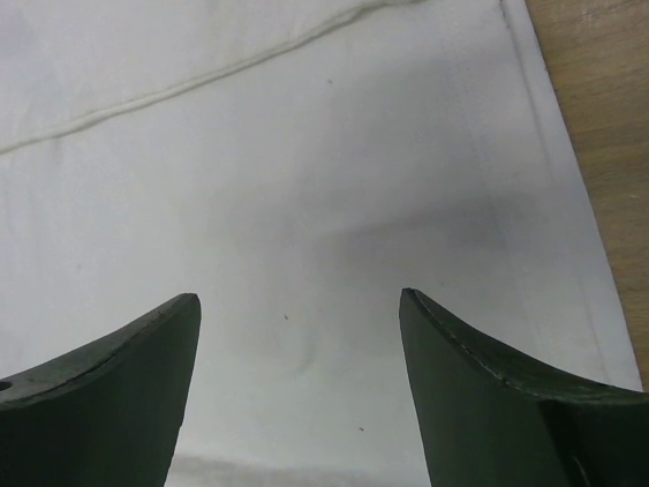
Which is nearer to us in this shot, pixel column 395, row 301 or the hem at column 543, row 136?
The hem at column 543, row 136 is nearer.

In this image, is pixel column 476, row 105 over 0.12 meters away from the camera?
yes

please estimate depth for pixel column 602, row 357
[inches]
Roughly 6.4 inches from the viewpoint.

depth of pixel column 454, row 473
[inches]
Depth: 3.7 inches.

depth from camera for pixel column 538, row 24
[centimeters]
13.9 centimeters from the camera.

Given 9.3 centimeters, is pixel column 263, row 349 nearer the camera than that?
no

